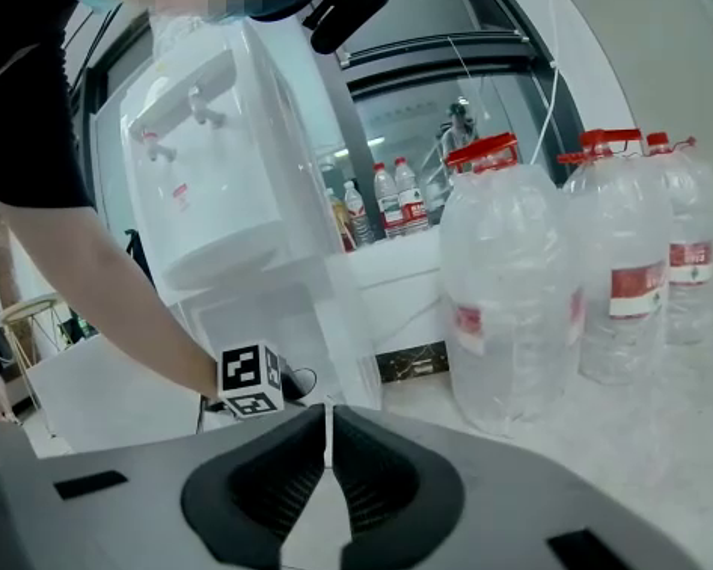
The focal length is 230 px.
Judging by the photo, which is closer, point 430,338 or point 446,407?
point 446,407

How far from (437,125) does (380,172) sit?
65.9 centimetres

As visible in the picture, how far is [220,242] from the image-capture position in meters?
0.269

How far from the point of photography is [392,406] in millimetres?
556

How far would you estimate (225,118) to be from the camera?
0.281 m

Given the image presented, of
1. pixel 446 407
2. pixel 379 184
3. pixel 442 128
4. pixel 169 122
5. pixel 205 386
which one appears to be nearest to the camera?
pixel 205 386

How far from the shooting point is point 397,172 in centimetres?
67.3

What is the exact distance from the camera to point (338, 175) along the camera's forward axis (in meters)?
0.876

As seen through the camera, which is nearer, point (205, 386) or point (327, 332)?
point (205, 386)

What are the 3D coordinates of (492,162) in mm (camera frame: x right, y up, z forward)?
(217, 192, 313)

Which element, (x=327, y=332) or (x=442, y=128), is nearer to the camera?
(x=327, y=332)

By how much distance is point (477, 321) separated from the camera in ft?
1.217

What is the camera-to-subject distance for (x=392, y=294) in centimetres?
60.3

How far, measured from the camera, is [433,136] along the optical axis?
1.028 meters

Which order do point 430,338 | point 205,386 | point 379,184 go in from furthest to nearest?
point 379,184, point 430,338, point 205,386

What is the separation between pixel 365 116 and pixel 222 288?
3.559 feet

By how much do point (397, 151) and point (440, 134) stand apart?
9.89 inches

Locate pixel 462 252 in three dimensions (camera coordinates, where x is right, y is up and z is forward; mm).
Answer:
(180, 55, 374)

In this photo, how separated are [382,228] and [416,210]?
17.9cm

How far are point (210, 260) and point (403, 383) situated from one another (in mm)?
583

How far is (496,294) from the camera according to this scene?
1.086ft

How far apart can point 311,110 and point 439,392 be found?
3.680 ft

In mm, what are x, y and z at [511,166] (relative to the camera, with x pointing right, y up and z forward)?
(242, 180, 298)
